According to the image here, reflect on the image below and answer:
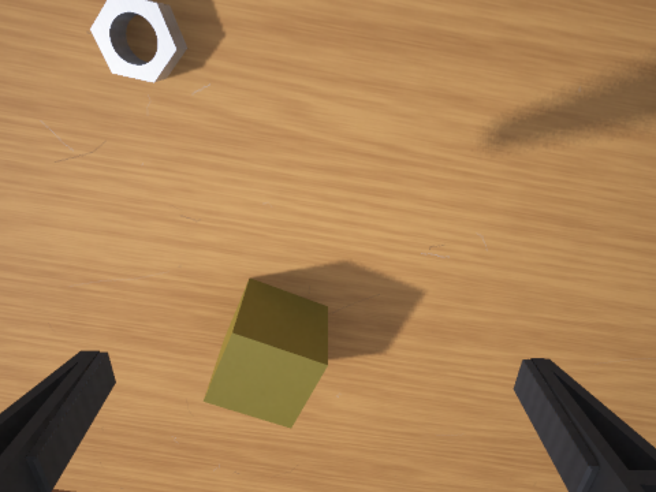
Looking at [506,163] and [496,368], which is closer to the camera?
[506,163]

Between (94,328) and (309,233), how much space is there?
128 millimetres

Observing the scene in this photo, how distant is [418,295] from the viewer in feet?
0.69

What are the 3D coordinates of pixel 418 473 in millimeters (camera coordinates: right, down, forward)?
(59, 148, 273)

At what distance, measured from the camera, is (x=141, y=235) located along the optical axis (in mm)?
194

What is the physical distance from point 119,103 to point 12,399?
0.641 feet

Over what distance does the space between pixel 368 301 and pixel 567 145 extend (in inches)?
4.40

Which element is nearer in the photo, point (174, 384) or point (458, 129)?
point (458, 129)

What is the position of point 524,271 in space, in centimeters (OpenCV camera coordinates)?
(9.5, 1.2, 20.4)

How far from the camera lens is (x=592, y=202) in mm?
188

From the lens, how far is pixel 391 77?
0.16m

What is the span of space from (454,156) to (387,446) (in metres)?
0.18

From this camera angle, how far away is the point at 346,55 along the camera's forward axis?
160 millimetres

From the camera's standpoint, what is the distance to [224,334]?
0.22 meters

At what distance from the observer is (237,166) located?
0.18 metres

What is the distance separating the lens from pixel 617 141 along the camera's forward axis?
0.575ft

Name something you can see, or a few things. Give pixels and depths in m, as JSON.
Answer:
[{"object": "block", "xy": [271, 356], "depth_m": 0.173}, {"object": "nut", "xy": [119, 47], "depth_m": 0.150}]
